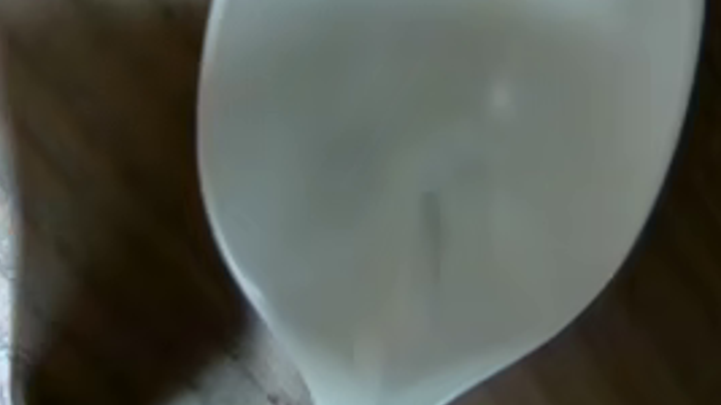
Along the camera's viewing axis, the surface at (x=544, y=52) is 6.9 cm out.
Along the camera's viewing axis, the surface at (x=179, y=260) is 8.9 cm out.
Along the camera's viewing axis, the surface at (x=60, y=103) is 8.3 cm out.
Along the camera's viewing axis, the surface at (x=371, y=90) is 7.3 cm out.
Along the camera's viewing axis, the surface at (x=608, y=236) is 7.5 cm out.
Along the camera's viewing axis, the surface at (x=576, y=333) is 8.8 cm out.
